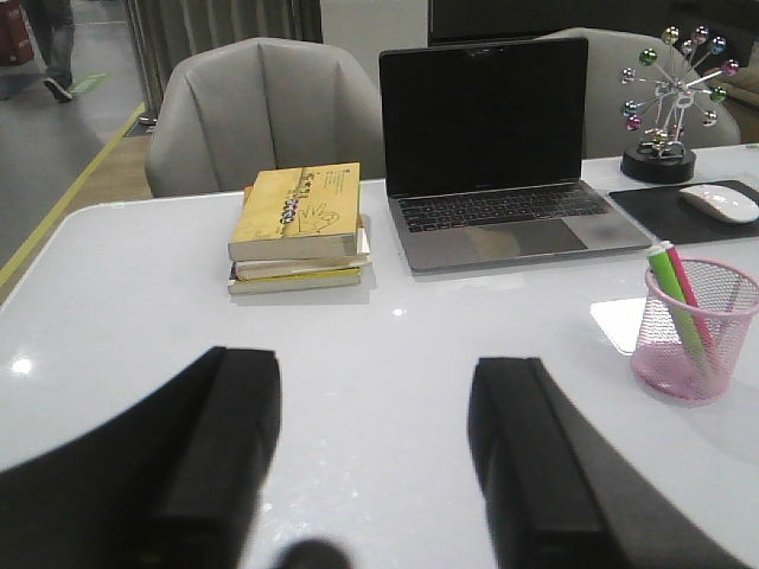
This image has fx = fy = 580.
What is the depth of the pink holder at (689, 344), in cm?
50.6
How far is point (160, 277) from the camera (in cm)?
71.6
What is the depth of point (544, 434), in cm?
8.9
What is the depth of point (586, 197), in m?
0.839
